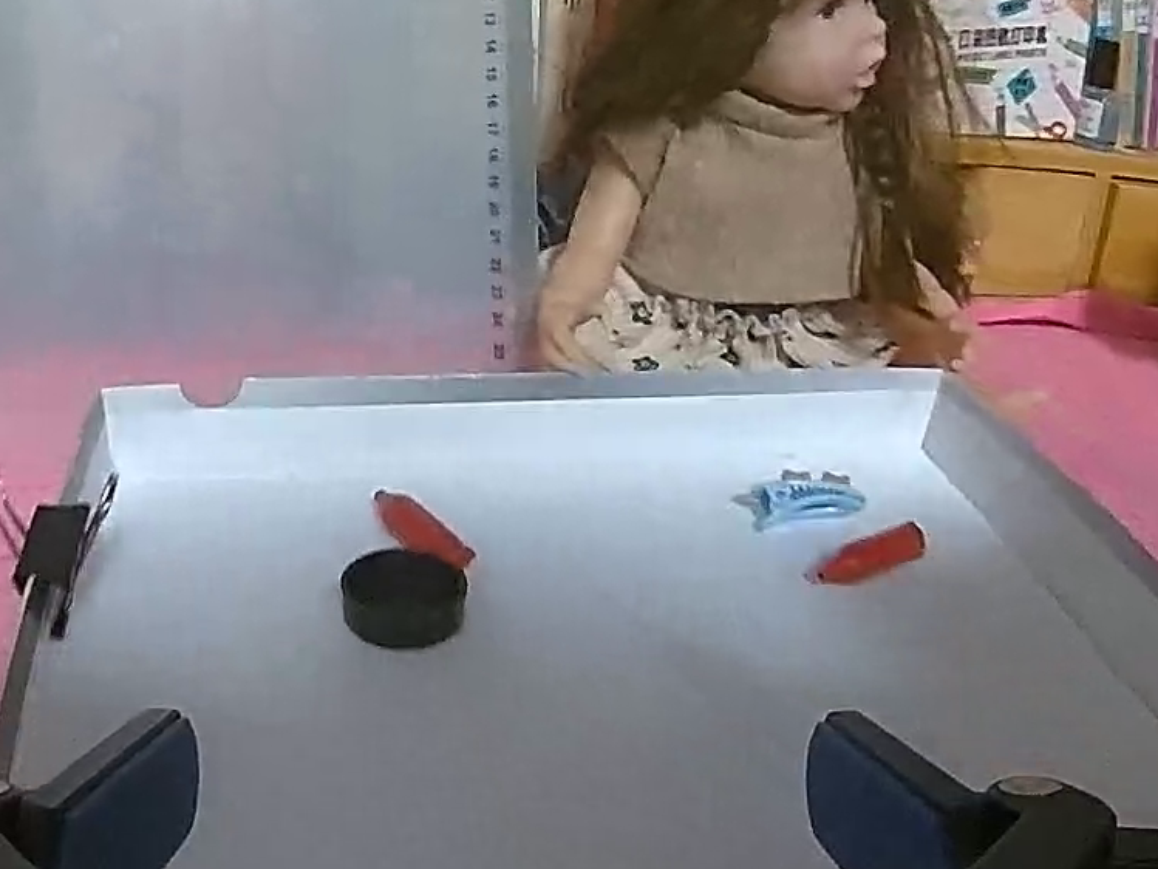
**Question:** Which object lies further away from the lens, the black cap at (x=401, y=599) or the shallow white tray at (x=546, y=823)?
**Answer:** black cap

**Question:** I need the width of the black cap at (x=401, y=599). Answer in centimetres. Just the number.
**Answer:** 3.2

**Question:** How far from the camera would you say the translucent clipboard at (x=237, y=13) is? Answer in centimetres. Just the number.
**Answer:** 38.7

